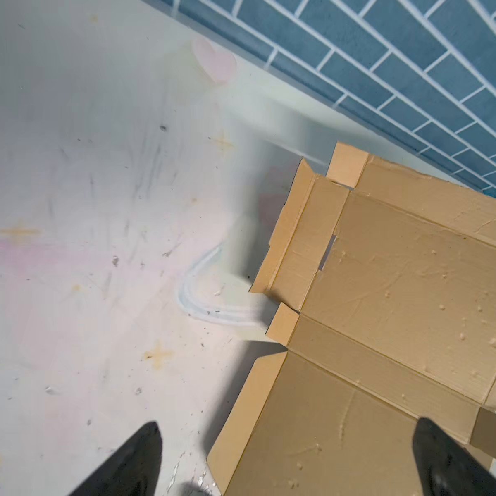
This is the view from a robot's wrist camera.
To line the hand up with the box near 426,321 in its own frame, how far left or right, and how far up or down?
Shift 14.4 centimeters to the right and 7.9 centimeters down.
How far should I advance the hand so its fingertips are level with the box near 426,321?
16.3 centimeters ahead.
